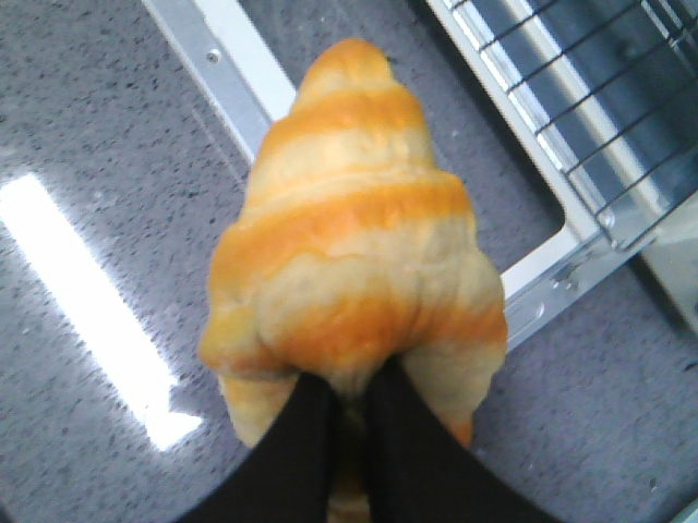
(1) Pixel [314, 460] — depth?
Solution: 2.9 in
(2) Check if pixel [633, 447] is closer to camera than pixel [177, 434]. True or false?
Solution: false
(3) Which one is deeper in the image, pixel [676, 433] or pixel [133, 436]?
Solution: pixel [676, 433]
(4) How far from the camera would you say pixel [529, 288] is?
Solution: 11.2 in
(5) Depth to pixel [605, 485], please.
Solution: 12.4 in
